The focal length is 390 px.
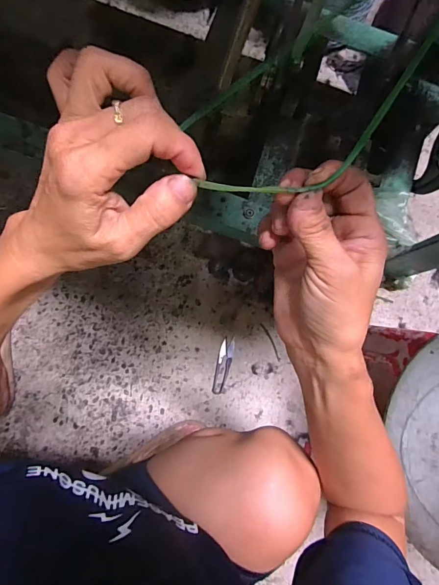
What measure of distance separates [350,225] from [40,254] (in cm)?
18.1

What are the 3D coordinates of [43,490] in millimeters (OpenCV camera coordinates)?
(-130, 146, 285)

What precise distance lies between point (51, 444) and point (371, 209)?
2.095 ft

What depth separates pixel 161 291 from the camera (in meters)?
0.70

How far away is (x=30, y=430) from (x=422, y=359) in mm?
607

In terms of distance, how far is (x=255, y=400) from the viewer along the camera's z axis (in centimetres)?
68.7

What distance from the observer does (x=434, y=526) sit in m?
0.41

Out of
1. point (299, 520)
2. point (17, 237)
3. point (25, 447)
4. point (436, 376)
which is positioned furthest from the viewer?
point (25, 447)

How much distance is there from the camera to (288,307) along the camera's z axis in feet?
0.81

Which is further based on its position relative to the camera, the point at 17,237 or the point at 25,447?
the point at 25,447

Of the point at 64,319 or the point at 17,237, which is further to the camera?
the point at 64,319

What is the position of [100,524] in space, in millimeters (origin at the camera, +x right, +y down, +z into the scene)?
(-88, 173, 287)

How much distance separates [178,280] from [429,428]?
0.45 metres

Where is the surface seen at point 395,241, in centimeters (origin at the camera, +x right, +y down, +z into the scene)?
(25.4, -7.4, 55.8)

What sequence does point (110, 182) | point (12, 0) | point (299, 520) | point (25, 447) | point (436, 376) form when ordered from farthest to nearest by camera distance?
point (12, 0)
point (25, 447)
point (436, 376)
point (299, 520)
point (110, 182)

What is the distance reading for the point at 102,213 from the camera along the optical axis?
20.2 cm

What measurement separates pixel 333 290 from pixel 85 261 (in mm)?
140

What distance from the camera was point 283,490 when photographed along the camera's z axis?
0.32 meters

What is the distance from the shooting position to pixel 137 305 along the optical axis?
0.69 m

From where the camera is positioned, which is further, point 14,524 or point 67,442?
point 67,442

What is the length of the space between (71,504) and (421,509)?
1.179 feet

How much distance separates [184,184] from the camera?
0.20 m

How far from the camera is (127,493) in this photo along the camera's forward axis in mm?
323
